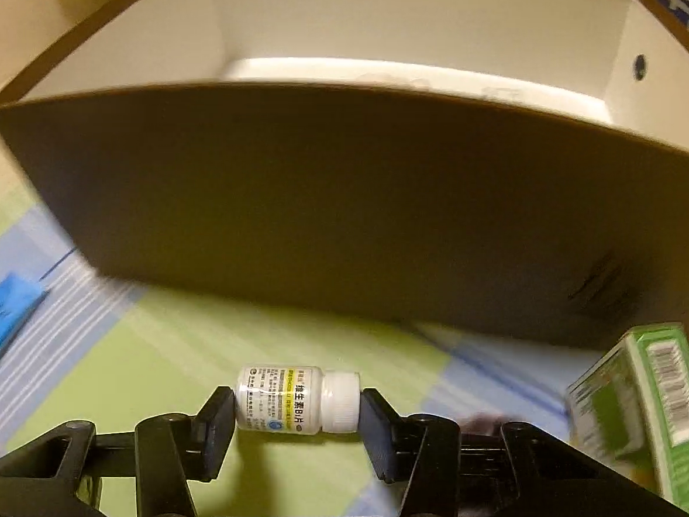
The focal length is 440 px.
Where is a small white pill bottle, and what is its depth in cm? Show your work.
Position in the image: (276, 396)
Endpoints: (296, 432), (298, 366)
Span in the image = sqrt((298 - 296)^2 + (432 - 366)^2) = 66 px
Real span ≈ 2.2 cm
Distance from the camera = focal length * real span / span in the image = 440 * 2.2 / 66 = 14.7 cm
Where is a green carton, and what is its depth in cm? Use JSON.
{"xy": [640, 418], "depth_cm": 10.9}
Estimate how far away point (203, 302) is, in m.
0.217
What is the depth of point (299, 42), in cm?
32.6
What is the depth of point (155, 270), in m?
0.210
